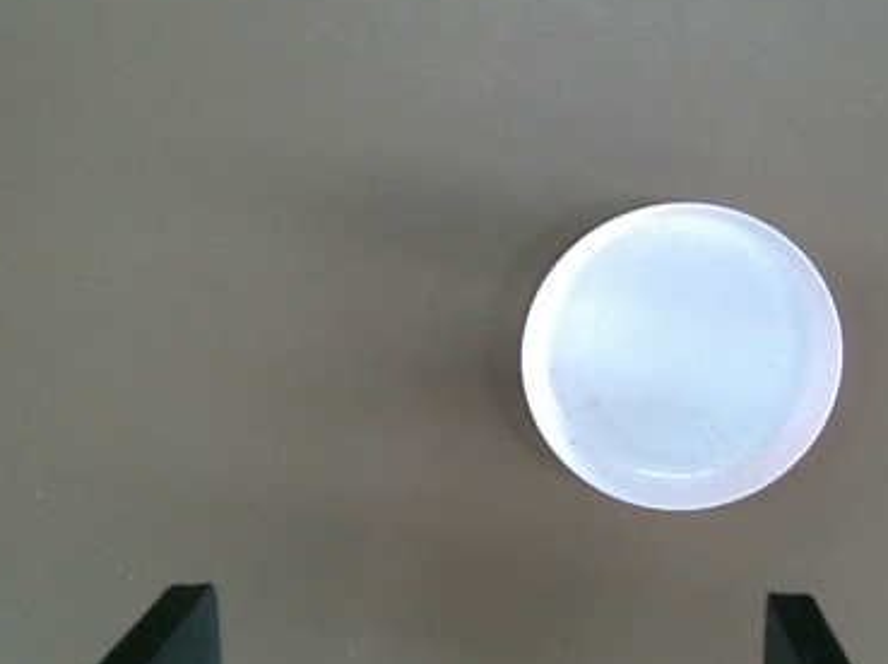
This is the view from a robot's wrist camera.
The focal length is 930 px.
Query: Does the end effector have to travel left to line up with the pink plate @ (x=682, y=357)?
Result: No.
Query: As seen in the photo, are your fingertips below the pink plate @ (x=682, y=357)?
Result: Yes.
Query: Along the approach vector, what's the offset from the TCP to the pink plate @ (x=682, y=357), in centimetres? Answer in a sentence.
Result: Along where the gripper points, the separation between its tips and the pink plate @ (x=682, y=357) is 39 centimetres.
